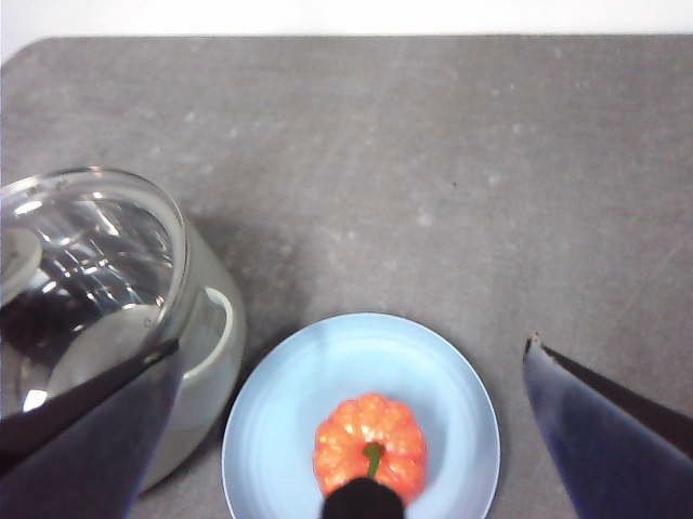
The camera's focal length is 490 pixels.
Tell me how far the end effector's fingertips are from the blue plate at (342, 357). Reply in plain English. -> Straight-line range from the fingertips to the blue plate: 287 millimeters.
